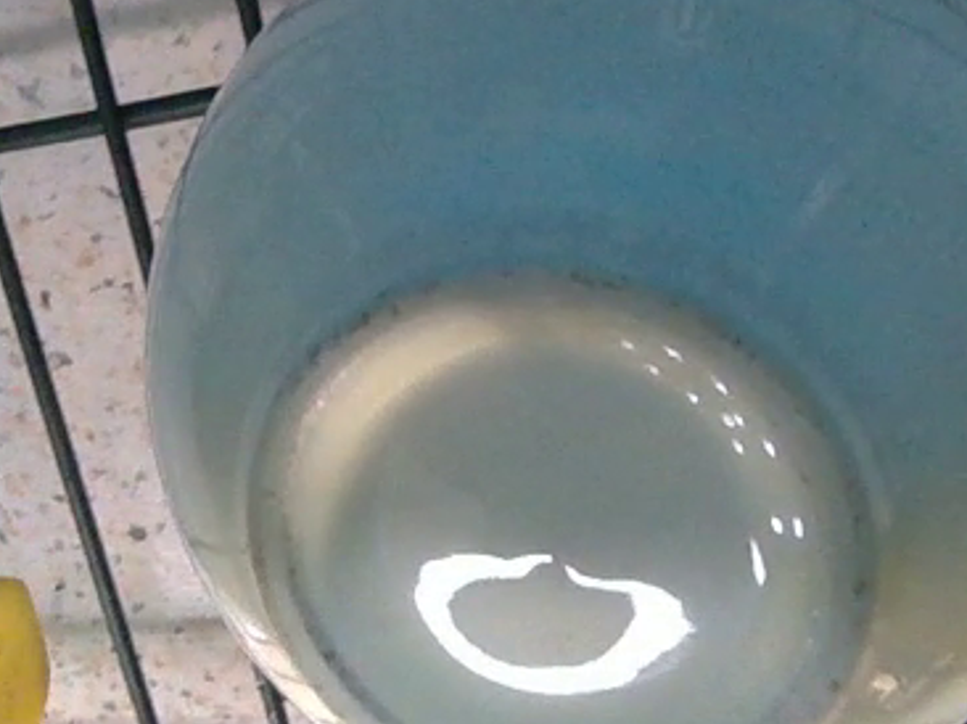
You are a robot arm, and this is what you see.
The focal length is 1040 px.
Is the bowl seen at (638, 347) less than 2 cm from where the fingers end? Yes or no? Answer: no
